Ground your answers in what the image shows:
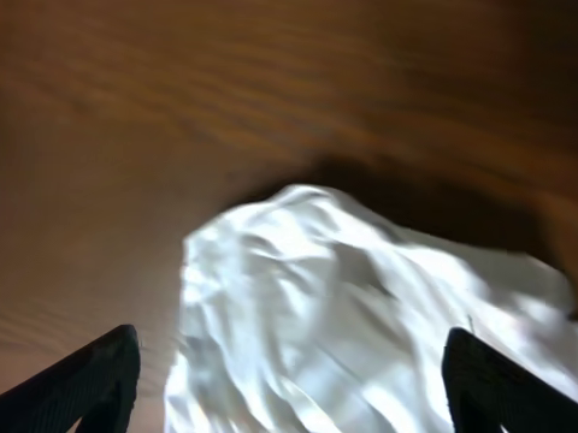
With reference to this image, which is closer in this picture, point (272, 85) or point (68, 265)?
point (272, 85)

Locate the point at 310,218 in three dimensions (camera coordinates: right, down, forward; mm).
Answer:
(13, 1, 237)

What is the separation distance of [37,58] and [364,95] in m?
0.237

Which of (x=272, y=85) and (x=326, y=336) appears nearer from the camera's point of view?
(x=326, y=336)

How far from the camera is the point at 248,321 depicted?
24.5 cm

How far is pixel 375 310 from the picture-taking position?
23.9 cm

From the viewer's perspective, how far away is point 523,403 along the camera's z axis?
6.4cm

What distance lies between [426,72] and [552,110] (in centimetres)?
8.1

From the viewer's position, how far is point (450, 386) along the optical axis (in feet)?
0.300

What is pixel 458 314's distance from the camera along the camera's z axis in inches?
9.16

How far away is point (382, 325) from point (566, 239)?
0.129m

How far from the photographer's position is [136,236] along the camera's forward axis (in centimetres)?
27.9

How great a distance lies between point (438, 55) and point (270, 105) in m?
0.113

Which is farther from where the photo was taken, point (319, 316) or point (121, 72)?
point (121, 72)

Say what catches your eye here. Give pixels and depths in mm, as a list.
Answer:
- white cloth (355, 325): 237 mm

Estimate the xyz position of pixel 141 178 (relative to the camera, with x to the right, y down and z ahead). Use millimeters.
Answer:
(-105, -27, 277)

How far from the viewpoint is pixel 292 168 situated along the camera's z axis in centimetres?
26.3

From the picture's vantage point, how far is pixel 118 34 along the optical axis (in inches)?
10.81
